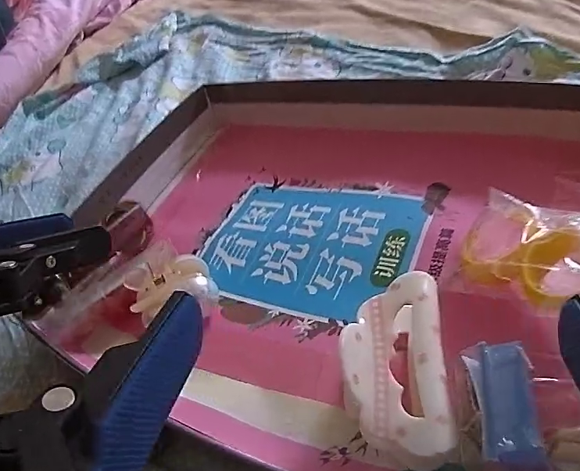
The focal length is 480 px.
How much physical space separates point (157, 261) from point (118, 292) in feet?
0.10

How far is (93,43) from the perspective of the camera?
0.77 meters

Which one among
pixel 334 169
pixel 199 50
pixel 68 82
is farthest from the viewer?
pixel 68 82

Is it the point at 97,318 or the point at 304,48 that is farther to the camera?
the point at 304,48

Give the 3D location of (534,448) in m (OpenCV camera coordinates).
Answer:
(0.069, 0.067, 0.121)

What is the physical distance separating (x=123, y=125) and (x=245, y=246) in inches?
10.47

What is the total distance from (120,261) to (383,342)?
7.05 inches

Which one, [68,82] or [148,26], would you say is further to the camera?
[148,26]

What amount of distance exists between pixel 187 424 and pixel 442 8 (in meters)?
0.43

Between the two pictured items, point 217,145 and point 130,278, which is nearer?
point 130,278

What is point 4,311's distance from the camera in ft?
0.55

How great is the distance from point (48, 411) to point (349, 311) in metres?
0.16

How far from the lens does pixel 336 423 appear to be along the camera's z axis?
18.3 centimetres

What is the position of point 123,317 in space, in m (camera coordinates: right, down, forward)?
(-0.093, 0.046, 0.252)

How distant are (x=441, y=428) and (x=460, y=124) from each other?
194 millimetres

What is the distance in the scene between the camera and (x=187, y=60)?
0.52 meters

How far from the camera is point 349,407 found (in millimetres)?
182

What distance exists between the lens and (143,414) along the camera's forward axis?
92 mm

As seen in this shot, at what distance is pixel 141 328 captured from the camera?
0.25m

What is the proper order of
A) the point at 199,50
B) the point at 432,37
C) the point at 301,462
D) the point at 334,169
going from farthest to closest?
the point at 199,50 → the point at 432,37 → the point at 334,169 → the point at 301,462

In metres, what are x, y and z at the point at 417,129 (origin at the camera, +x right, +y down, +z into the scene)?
(0.080, -0.067, 0.290)

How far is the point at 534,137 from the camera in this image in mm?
249

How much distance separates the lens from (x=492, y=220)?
196 mm
